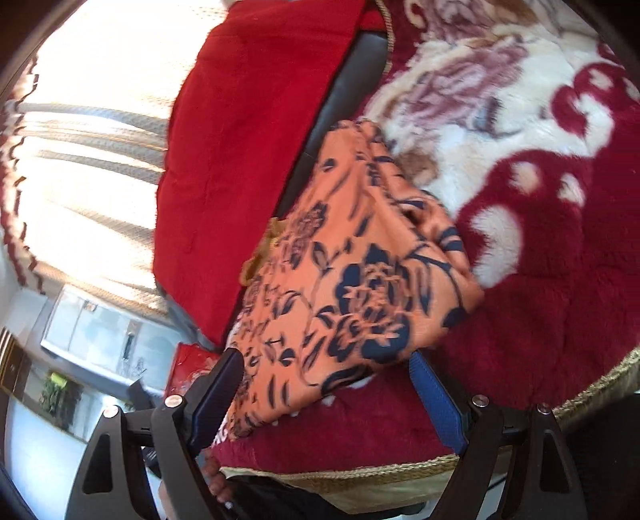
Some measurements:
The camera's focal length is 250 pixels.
### Could you figure out which of the surface at (409,417) and the surface at (362,389) is farther away?
the surface at (362,389)

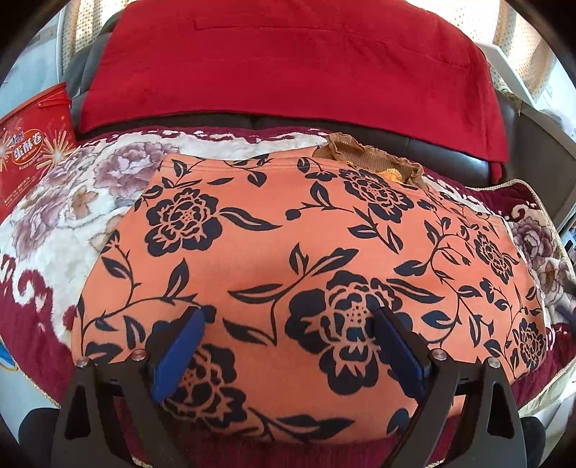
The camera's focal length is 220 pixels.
### Could you figure out which of the surface at (217,75) and the surface at (157,275) is farther away?
the surface at (217,75)

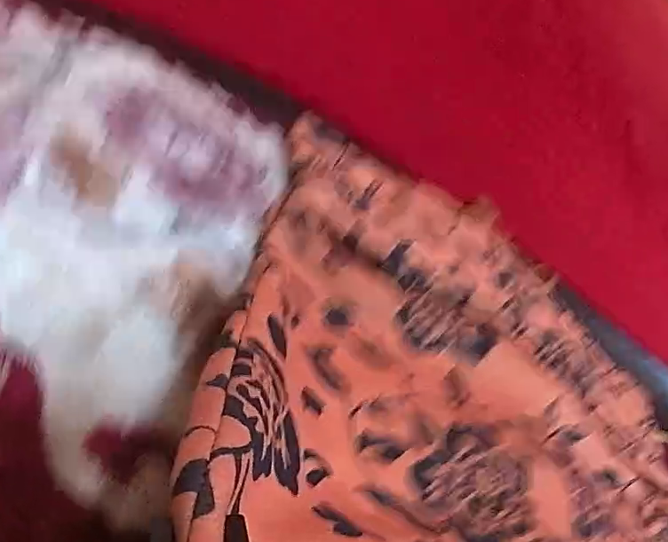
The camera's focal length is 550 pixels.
### Could you figure out which of the surface at (656,292) and the surface at (18,178) is farther away?
the surface at (656,292)

